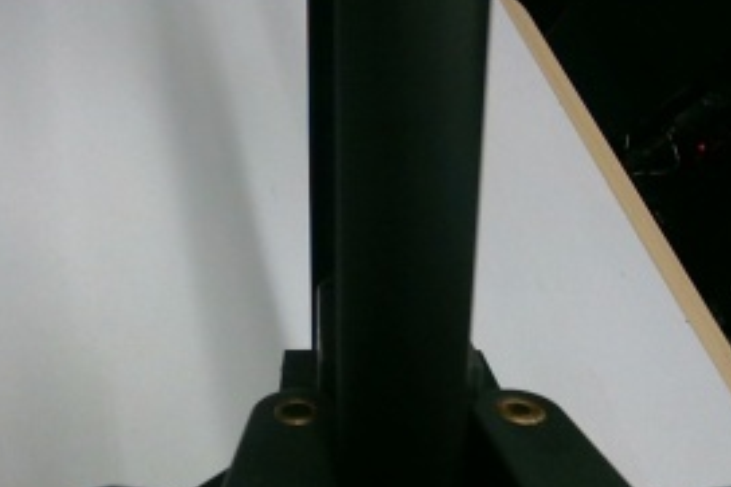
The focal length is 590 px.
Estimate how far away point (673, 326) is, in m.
0.374
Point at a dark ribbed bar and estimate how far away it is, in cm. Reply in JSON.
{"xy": [412, 6], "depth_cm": 4.8}
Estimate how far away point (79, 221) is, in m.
0.197
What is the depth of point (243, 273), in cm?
22.1
